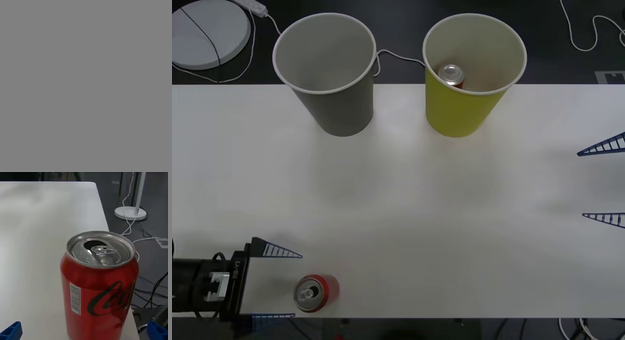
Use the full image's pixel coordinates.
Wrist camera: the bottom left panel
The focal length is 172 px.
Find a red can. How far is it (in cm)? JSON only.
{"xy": [99, 289], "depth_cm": 12.2}
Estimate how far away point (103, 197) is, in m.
3.185
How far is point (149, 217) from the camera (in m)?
2.408
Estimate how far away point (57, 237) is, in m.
0.414
